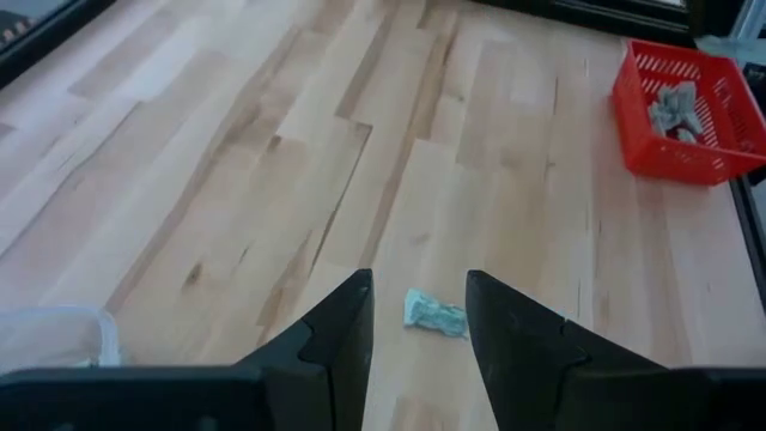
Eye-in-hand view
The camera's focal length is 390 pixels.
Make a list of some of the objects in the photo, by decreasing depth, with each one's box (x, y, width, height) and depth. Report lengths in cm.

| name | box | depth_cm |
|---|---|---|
| red plastic basket | [613, 41, 153, 145] | 37.8 |
| light blue wrapped candy | [403, 289, 65, 49] | 28.5 |
| clear plastic container | [0, 306, 121, 68] | 26.3 |

